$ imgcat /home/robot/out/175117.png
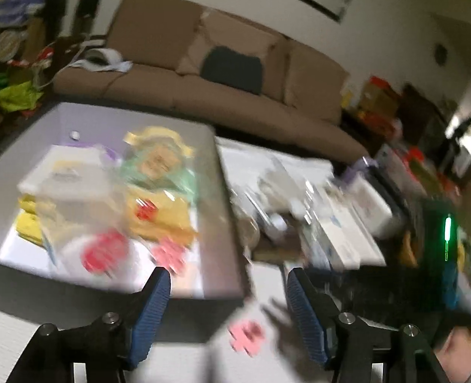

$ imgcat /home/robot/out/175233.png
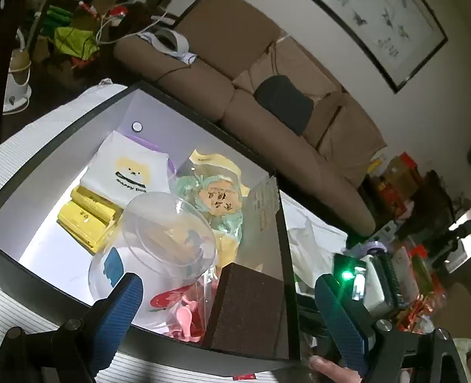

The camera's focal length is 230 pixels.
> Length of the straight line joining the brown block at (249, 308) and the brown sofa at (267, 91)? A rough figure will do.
Approximately 129 cm.
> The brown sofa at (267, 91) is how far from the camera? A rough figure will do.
Depth: 128 cm.
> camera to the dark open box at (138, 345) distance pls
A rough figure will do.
14 cm, roughly.
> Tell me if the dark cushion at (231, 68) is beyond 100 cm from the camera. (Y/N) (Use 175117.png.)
Y.
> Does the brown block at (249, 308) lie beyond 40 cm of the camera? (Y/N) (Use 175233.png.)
N.
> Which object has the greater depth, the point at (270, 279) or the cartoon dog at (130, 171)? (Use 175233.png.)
That would be the cartoon dog at (130, 171).
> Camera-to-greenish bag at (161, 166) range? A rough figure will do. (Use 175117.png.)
Roughly 32 cm from the viewpoint.
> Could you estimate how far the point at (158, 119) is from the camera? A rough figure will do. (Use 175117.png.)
That's 37 cm.
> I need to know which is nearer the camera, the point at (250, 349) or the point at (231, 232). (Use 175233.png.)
The point at (250, 349) is the nearer one.
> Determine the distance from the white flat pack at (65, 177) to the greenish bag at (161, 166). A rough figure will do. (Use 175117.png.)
It comes to 16 cm.
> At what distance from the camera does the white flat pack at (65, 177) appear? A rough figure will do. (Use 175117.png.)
17 cm.
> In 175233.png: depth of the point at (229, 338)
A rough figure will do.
Roughly 18 cm.
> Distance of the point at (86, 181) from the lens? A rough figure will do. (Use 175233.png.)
Maybe 21 cm.
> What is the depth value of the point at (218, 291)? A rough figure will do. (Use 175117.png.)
About 21 cm from the camera.
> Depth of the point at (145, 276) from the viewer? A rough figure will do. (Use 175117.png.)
About 24 cm from the camera.
